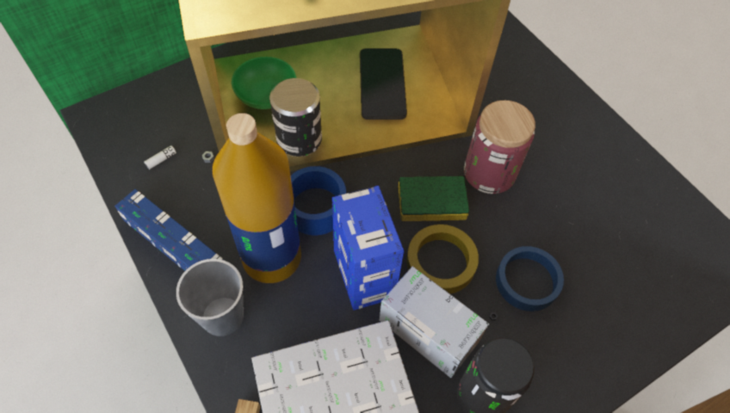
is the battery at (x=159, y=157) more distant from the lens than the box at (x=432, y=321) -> yes
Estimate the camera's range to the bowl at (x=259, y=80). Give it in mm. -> approximately 1068 millimeters
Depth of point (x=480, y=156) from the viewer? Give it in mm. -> approximately 914 millimeters
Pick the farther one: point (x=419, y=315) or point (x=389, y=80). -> point (x=389, y=80)
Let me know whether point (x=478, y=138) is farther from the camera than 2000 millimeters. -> no
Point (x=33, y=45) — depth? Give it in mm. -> approximately 990 millimeters
